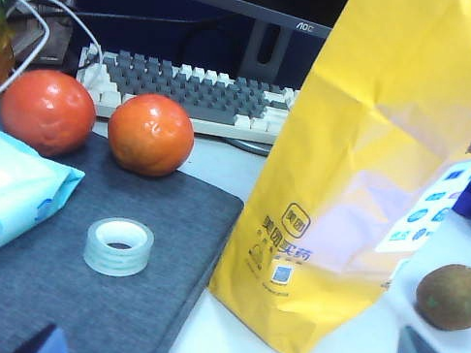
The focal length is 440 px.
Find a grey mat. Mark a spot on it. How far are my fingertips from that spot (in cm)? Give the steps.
Where the fingertips would meet: pixel (228, 331), depth ~ 9.5 cm
Grey mat: pixel (100, 310), depth ~ 28.6 cm
Forward = object depth - fingertip depth = 28.6 - 9.5 = 19.1 cm
Right of the fingertips ~ -10.2 cm
Down from the fingertips ~ 6.3 cm
Straight-line distance = sqrt(forward**2 + right**2 + down**2) = sqrt(19.1**2 + (-10.2)**2 + 6.3**2) = 22.6 cm
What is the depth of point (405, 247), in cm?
30.5
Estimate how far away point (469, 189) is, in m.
0.659
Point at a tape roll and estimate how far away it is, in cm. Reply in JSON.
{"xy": [119, 246], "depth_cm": 33.3}
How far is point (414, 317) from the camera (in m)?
0.420
